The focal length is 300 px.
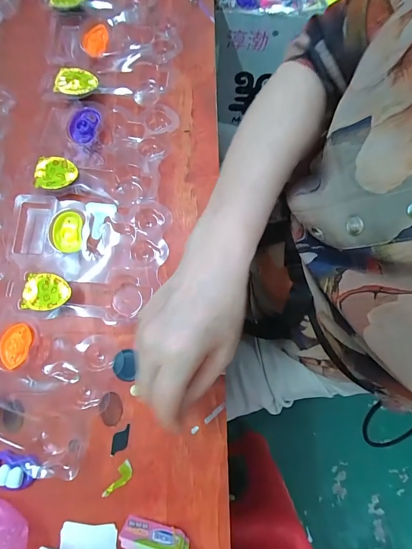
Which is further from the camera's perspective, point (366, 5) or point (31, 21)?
point (31, 21)

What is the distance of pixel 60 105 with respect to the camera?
0.370 m

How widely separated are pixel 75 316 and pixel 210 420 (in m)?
0.177

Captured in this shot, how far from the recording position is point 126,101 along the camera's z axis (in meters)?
0.369

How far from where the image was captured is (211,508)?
28.9 centimetres

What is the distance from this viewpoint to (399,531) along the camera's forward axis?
0.878 meters

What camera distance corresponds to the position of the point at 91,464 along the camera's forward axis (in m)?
0.288

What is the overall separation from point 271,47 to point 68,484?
26.70 inches

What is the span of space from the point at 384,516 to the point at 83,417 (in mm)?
1005

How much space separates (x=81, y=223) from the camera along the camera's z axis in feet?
1.087

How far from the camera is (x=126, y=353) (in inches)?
12.30

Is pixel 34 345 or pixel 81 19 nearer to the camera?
pixel 34 345

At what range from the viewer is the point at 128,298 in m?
0.327

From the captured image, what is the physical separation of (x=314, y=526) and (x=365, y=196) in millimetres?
1009

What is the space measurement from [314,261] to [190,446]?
214 mm

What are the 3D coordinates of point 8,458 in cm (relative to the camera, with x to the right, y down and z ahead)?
(-19.5, 18.2, 27.9)

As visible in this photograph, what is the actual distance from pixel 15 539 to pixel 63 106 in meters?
0.459

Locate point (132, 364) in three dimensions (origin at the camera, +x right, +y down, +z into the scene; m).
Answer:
(-0.078, 0.094, 0.309)

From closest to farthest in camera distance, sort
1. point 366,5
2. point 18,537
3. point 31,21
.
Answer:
point 366,5, point 18,537, point 31,21

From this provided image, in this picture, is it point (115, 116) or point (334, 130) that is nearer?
point (334, 130)

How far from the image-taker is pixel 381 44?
0.208 metres

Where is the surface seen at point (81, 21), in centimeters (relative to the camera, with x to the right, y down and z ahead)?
(-17.5, -35.4, 41.1)

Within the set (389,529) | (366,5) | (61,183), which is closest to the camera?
(366,5)
